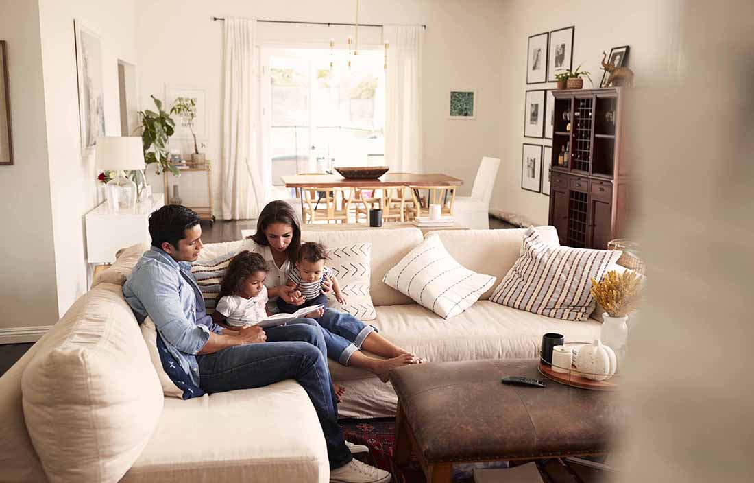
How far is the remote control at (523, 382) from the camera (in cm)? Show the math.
Opposite edges: (501, 379), (544, 383)
Real size across the view: about 15.8 cm
Apparent size = sqrt((544 - 501)^2 + (383 - 379)^2) = 43 px
Focal length: about 700 px
Distance from the camera = focal length * real size / apparent size = 700 * 15.8 / 43 = 257.2 cm
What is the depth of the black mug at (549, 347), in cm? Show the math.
Opposite edges: (549, 332), (549, 365)
Real size across the view: about 12.8 cm
Apparent size = 365 - 332 = 33 px
Distance from the camera = focal length * real size / apparent size = 700 * 12.8 / 33 = 271.5 cm
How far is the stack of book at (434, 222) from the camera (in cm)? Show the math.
Opposite edges: (413, 222), (455, 221)
Real size across the view: about 30.4 cm
Apparent size = sqrt((455 - 413)^2 + (222 - 221)^2) = 42 px
Distance from the camera = focal length * real size / apparent size = 700 * 30.4 / 42 = 506.7 cm
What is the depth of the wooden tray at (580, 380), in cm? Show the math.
Opposite edges: (538, 370), (615, 386)
Real size across the view: about 28.9 cm
Apparent size = sqrt((615 - 538)^2 + (386 - 370)^2) = 79 px
Distance from the camera = focal length * real size / apparent size = 700 * 28.9 / 79 = 256.1 cm
